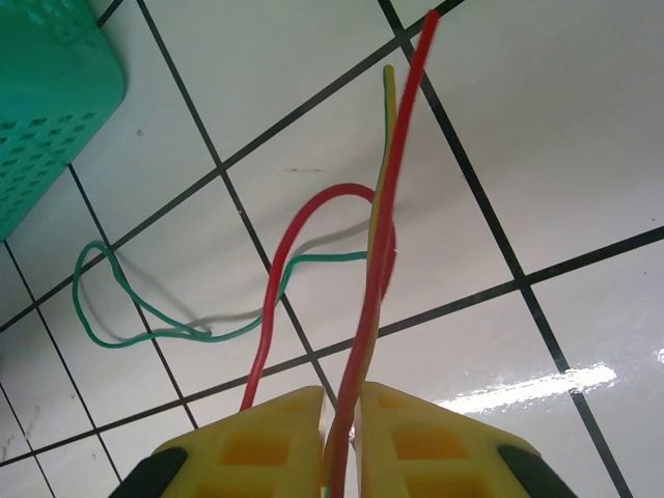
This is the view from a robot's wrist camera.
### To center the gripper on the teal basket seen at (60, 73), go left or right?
left

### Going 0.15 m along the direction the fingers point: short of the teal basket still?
no

